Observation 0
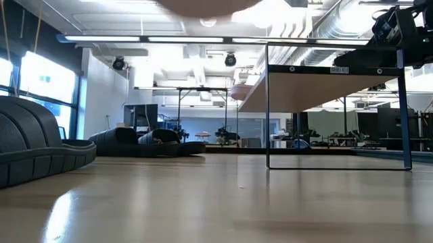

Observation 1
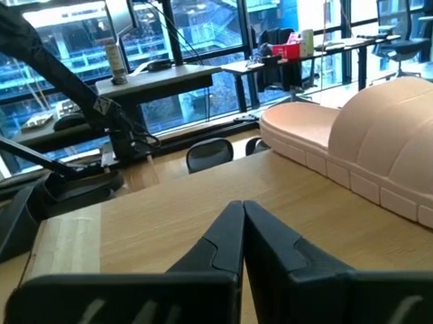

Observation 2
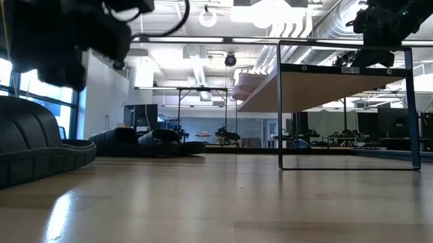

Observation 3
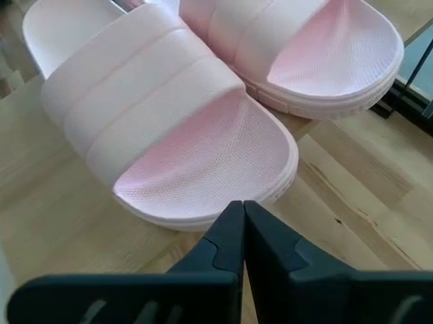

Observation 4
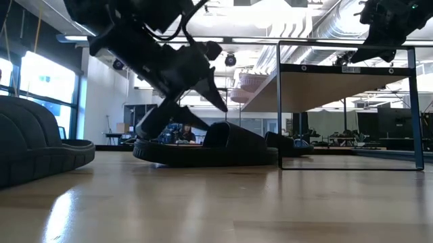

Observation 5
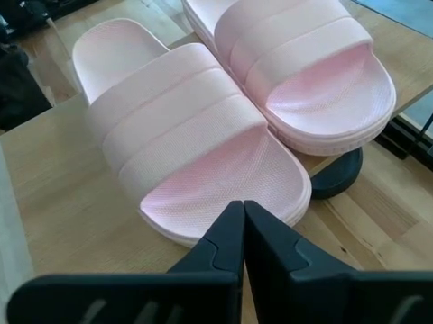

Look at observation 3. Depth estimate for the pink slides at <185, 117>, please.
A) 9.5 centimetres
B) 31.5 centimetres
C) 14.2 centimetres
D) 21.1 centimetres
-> C) 14.2 centimetres
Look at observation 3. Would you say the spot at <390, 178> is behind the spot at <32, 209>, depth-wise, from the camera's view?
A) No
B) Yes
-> B) Yes
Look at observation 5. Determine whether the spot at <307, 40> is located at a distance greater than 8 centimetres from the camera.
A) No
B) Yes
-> B) Yes
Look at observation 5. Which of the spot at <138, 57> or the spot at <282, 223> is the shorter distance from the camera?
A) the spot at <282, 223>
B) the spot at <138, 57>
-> A) the spot at <282, 223>
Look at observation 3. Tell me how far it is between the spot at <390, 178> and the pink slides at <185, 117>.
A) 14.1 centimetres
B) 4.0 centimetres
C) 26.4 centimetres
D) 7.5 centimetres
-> C) 26.4 centimetres
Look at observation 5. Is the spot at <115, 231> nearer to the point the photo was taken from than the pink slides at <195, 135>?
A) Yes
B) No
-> B) No
